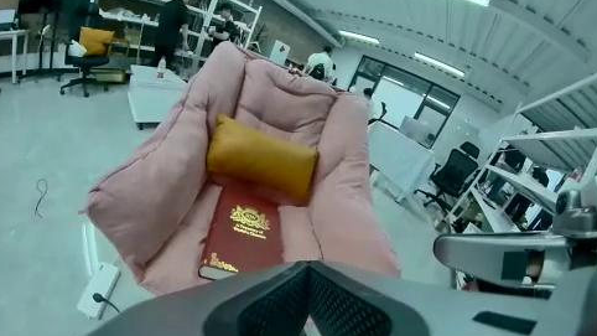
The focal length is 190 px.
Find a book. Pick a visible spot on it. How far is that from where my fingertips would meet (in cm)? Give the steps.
Where the fingertips would meet: pixel (319, 258), depth ≈ 11.0 cm
Book: pixel (244, 234), depth ≈ 41.2 cm
Forward = object depth - fingertip depth = 41.2 - 11.0 = 30.2 cm
Right of the fingertips ≈ -15.4 cm
Down from the fingertips ≈ 9.3 cm
Distance = sqrt(forward^2 + right^2 + down^2) = sqrt(30.2^2 + (-15.4)^2 + 9.3^2) = 35.2 cm
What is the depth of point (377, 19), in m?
3.366
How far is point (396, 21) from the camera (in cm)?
307.8
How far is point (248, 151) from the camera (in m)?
0.526
